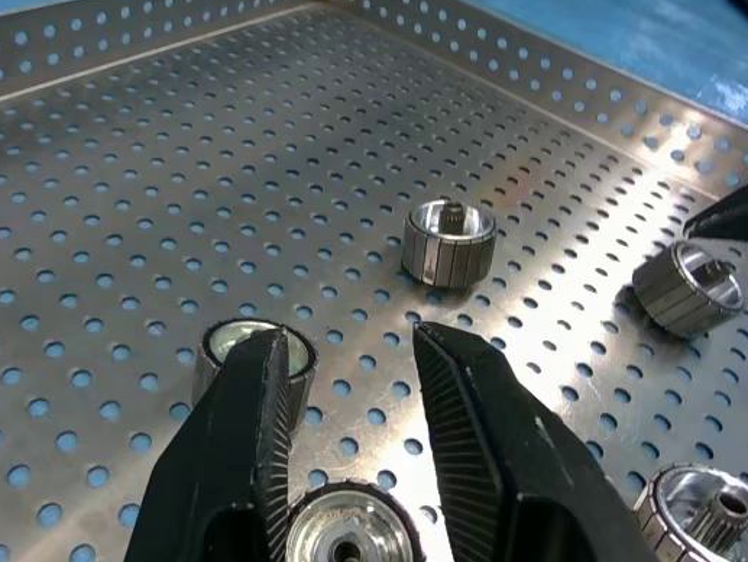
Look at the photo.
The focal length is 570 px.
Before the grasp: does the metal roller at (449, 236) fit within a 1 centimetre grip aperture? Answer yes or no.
no
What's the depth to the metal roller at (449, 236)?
approximately 22.3 centimetres
